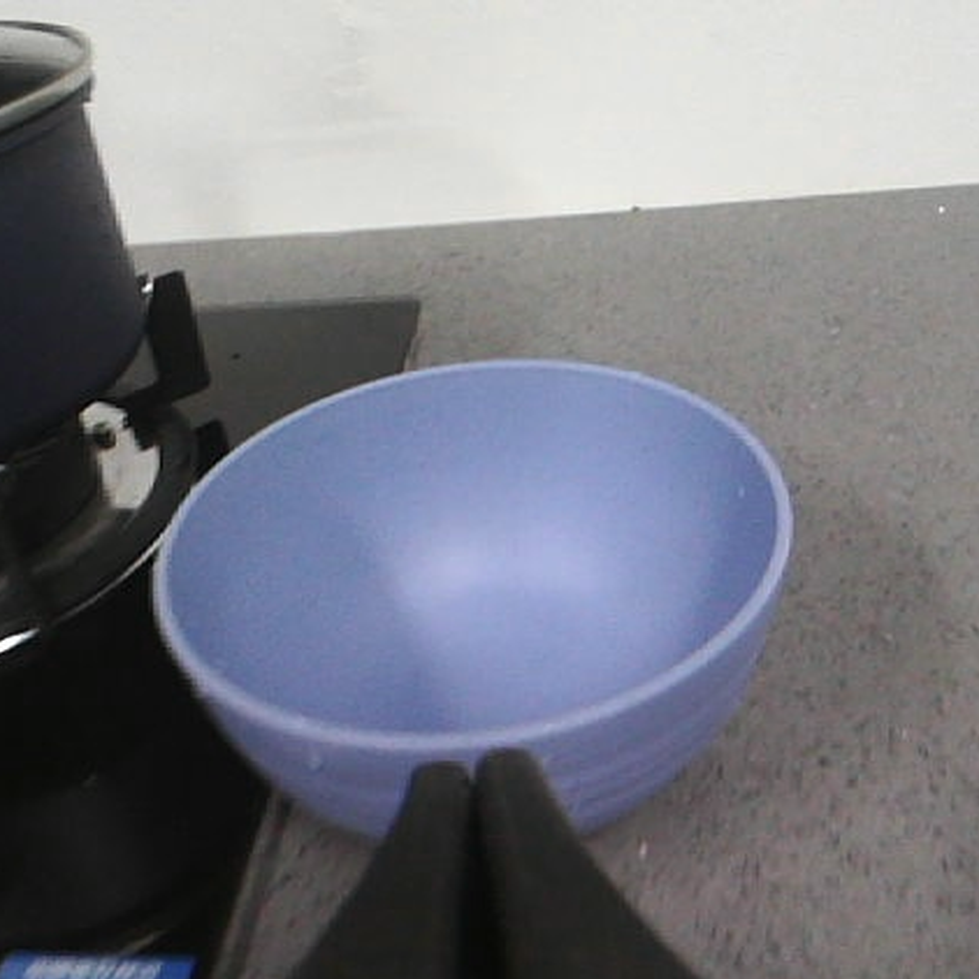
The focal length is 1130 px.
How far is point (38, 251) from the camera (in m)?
0.317
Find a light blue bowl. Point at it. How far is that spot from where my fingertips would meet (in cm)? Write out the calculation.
Where the fingertips would meet: at (484, 840), depth ~ 11.7 cm
Light blue bowl: at (460, 562), depth ~ 34.9 cm
Ahead = object depth - fingertip depth = 34.9 - 11.7 = 23.2 cm
Right of the fingertips ~ -0.6 cm
Down from the fingertips ~ -2.3 cm
Total distance = sqrt(ahead**2 + right**2 + down**2) = sqrt(23.2**2 + (-0.6)**2 + (-2.3)**2) = 23.3 cm
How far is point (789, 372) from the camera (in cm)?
45.5
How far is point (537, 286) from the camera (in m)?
0.539
